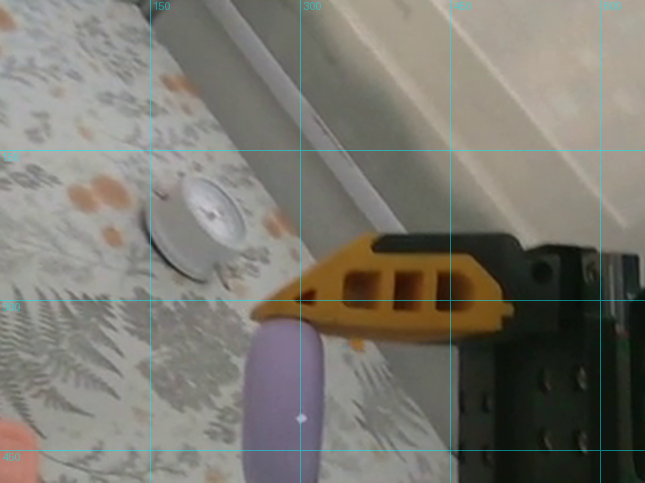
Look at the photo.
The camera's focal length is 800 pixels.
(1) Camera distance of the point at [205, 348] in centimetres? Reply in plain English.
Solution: Looks like 61.0 cm.
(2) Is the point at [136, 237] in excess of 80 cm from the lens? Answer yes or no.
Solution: No
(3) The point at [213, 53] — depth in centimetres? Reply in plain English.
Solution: 101.6 cm.
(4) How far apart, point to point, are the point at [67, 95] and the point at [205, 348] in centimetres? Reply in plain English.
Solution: approx 26.7 cm
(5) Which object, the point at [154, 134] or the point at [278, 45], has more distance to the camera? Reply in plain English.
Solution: The point at [278, 45] sits farther back.
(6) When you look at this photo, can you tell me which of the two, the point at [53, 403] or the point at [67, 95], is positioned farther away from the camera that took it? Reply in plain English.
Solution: The point at [67, 95] is more distant.
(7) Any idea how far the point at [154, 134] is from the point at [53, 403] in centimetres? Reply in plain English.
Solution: 37.3 cm
